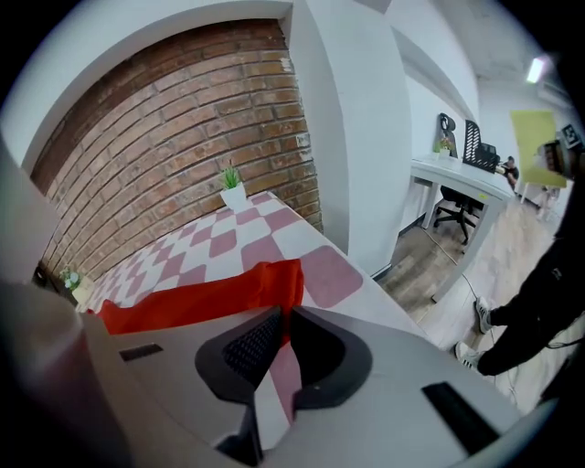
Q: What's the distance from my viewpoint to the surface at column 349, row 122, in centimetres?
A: About 30.6 centimetres.
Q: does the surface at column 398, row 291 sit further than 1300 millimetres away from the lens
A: No.
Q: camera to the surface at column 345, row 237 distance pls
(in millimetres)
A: About 561 millimetres.
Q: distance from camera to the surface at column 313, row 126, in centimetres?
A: About 41.6 centimetres.
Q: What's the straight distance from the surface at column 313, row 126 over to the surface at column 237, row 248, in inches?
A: About 19.6 inches.
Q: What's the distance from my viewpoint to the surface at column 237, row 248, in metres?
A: About 0.248 metres.
